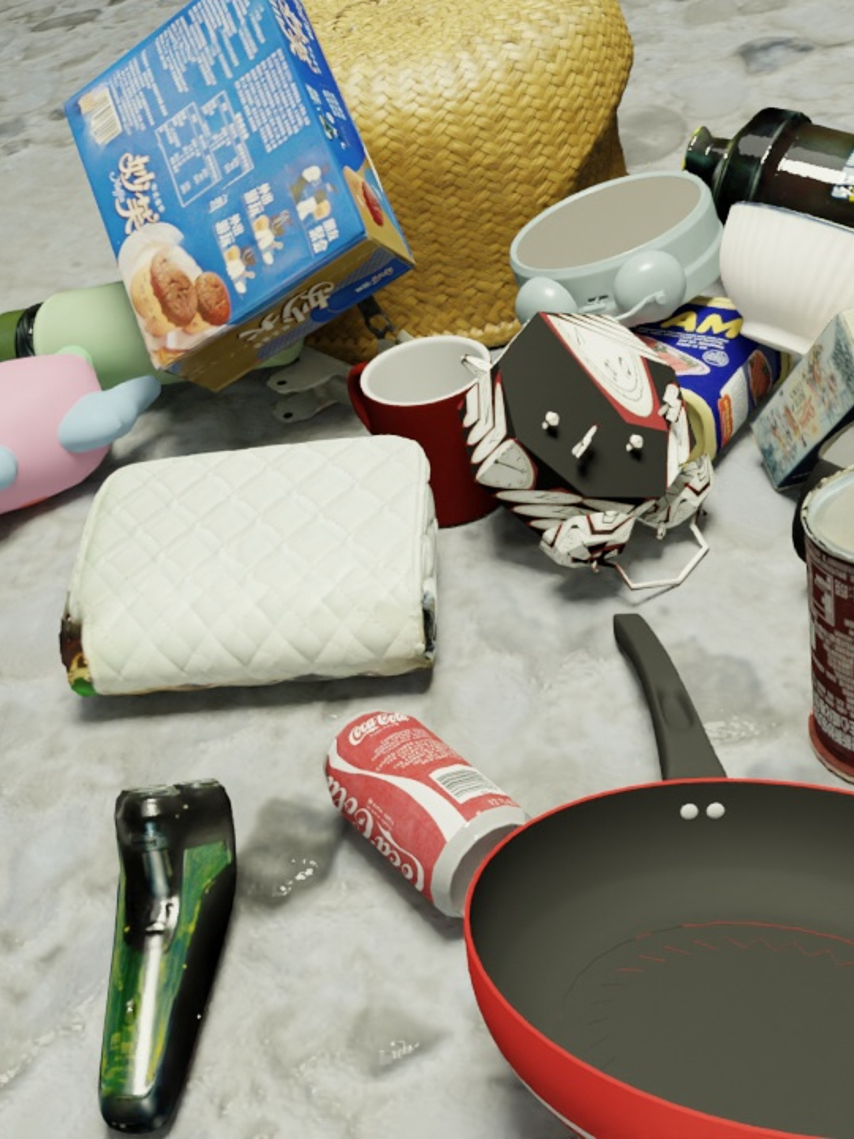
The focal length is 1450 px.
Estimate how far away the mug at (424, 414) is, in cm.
83.3
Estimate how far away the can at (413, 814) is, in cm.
61.8
